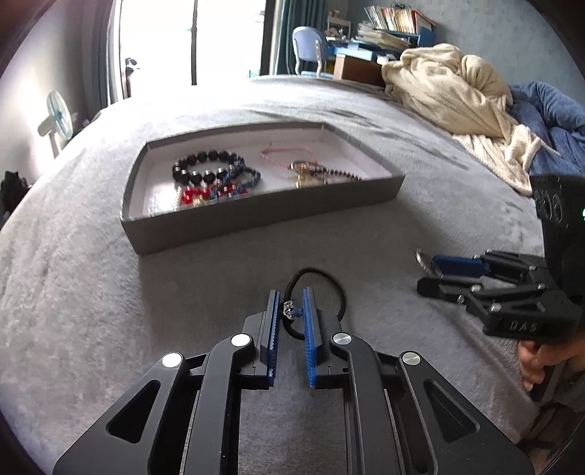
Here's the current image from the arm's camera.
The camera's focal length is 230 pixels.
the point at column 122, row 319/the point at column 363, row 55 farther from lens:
the point at column 363, row 55
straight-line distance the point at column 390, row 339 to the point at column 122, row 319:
18 cm
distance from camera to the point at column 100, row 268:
14 cm
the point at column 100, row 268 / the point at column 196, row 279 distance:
9 cm
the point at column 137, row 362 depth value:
10 cm
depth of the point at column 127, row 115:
48 cm
